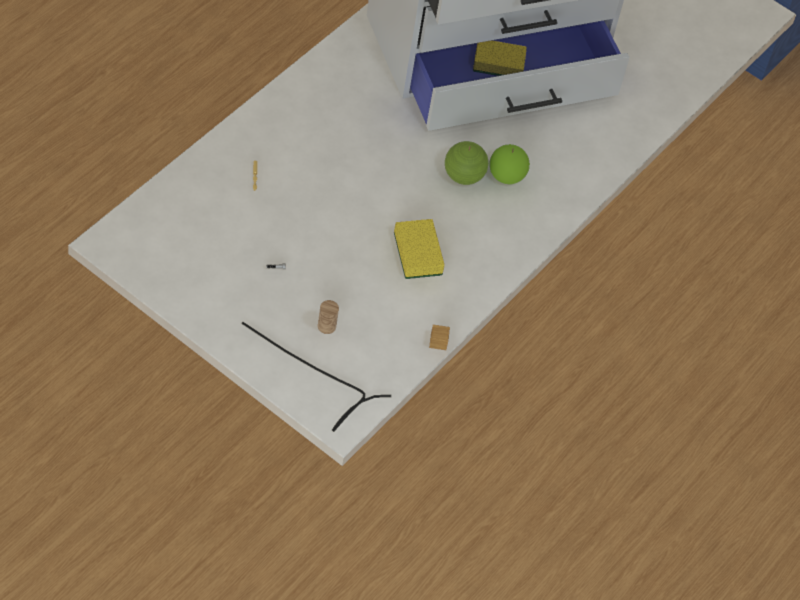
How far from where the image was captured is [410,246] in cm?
364.5

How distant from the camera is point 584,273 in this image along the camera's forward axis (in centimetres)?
486.9

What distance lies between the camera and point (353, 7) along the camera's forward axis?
17.394 feet

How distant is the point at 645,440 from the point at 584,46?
1.048 meters

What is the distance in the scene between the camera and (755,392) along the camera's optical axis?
4.719 meters

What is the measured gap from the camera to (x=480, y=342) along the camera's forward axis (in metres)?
4.716

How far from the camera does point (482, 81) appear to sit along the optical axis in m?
3.773

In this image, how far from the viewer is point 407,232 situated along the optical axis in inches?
144.23

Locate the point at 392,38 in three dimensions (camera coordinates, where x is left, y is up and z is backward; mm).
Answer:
(15, 510, -3875)

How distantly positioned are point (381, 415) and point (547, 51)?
93.4 centimetres

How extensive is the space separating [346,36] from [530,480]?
1.152m

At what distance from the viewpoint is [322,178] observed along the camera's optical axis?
3.756m

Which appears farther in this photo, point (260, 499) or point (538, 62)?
point (260, 499)

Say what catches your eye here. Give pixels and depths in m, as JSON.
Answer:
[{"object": "sponge", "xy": [419, 248], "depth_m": 3.645}]

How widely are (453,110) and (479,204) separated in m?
0.194

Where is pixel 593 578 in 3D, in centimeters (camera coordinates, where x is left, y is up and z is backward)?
(-42.7, -61.4, -438.2)

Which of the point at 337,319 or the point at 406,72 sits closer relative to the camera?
the point at 337,319

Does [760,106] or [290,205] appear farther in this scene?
[760,106]
